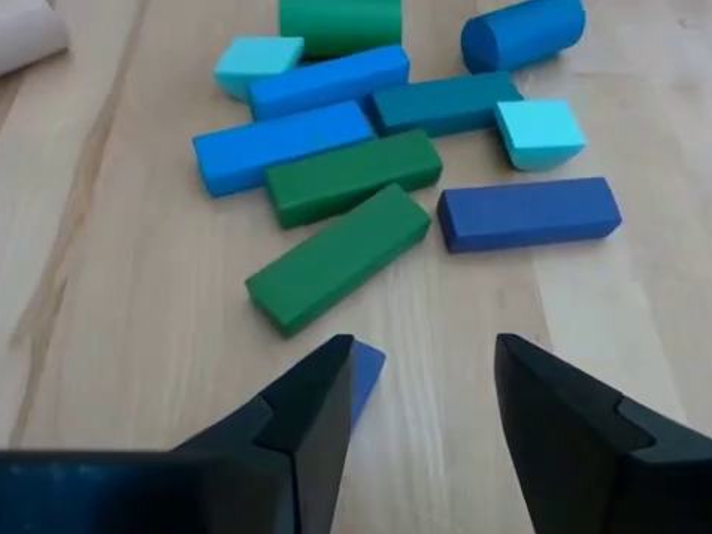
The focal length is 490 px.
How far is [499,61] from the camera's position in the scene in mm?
238

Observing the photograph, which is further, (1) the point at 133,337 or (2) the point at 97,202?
(2) the point at 97,202

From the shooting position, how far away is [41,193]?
0.683 feet

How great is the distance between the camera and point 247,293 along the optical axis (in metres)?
0.19

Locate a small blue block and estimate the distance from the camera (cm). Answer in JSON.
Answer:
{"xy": [364, 373], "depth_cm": 17.0}

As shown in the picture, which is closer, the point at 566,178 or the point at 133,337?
the point at 133,337

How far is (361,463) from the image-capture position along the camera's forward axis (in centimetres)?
16.2

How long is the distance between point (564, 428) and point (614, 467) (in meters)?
0.01

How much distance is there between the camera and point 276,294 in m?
0.18

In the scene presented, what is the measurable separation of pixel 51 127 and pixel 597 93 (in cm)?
27.3

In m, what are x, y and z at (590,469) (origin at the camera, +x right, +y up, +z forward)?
(0.032, -0.028, 0.065)

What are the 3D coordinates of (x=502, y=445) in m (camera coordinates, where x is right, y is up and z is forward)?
(0.051, -0.063, 0.167)

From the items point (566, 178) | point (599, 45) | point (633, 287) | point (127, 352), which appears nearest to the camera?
point (127, 352)

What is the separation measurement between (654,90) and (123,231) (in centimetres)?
27.9

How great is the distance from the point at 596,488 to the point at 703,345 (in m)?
0.17

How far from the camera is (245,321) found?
18.5 cm

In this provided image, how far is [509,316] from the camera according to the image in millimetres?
190

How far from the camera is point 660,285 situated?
200 millimetres
